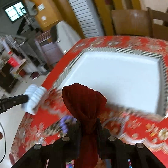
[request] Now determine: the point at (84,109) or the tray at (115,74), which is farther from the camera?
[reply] tray at (115,74)
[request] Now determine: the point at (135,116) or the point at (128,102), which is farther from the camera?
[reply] point at (128,102)
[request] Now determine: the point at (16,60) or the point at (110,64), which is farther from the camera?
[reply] point at (16,60)
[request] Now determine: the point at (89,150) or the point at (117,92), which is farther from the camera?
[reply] point at (117,92)
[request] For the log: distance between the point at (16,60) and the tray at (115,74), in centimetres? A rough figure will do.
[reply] 267
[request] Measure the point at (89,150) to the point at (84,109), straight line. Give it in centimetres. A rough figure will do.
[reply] 5
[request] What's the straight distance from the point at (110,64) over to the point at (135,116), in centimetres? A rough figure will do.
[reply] 20
